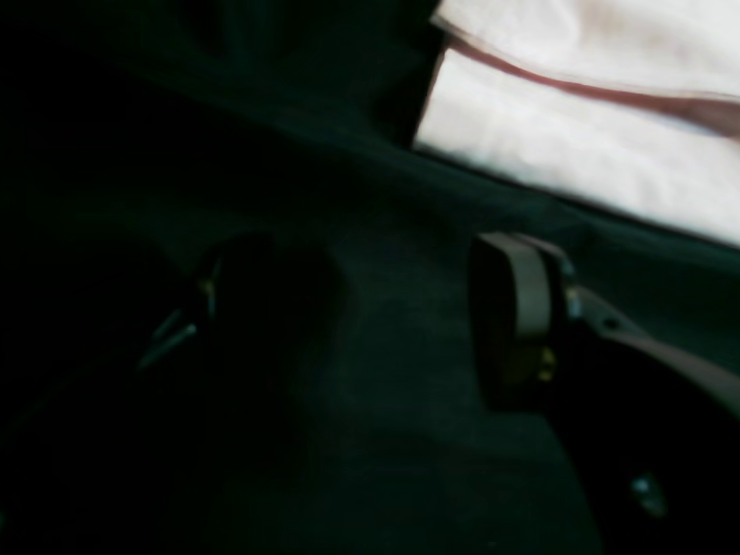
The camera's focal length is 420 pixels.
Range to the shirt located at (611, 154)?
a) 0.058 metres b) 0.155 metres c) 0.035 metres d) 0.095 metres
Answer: b
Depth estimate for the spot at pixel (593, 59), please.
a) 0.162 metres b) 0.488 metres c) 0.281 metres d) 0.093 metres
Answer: a
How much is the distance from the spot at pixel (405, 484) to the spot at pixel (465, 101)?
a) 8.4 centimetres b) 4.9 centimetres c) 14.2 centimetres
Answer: c
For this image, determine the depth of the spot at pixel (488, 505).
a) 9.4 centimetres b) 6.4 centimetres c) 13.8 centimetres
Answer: c
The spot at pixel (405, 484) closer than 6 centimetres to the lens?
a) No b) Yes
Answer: a
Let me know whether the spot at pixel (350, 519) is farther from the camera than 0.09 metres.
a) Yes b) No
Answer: a
